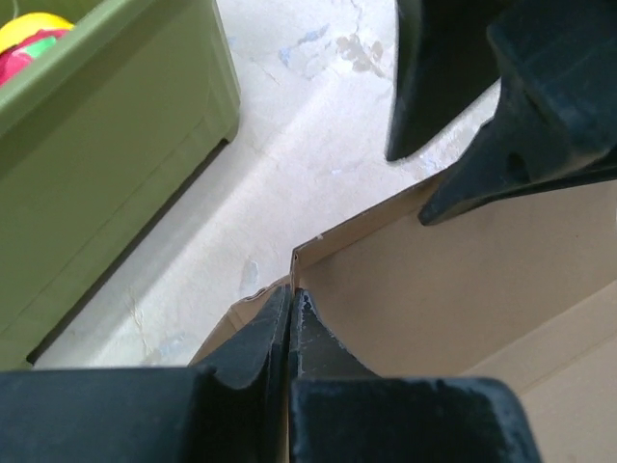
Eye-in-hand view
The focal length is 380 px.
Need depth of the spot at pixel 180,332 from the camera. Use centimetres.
27.9 centimetres
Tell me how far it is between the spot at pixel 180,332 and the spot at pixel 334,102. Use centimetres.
24.6 centimetres
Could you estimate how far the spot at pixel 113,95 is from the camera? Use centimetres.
21.0 centimetres
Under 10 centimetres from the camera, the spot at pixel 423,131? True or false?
false
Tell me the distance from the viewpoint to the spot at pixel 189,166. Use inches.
12.1 inches
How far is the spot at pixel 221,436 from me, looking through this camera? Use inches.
1.8 inches
